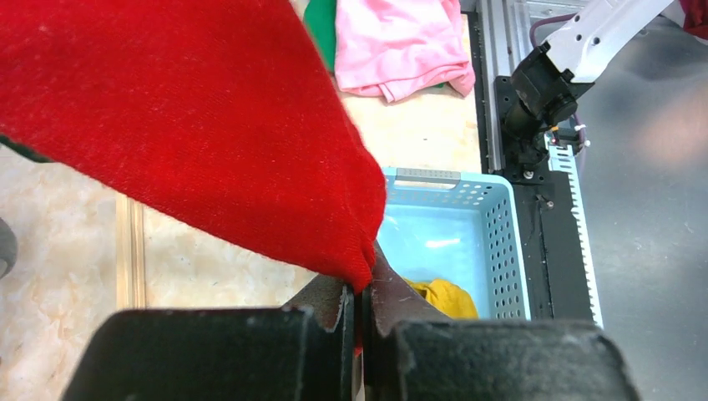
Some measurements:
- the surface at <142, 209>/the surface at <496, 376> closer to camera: the surface at <496, 376>
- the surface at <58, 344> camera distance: 42.1cm
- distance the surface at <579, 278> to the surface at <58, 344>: 65.9cm
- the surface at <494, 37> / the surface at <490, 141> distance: 22.4cm
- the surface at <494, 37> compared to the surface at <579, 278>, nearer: the surface at <579, 278>
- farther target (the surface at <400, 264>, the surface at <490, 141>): the surface at <490, 141>
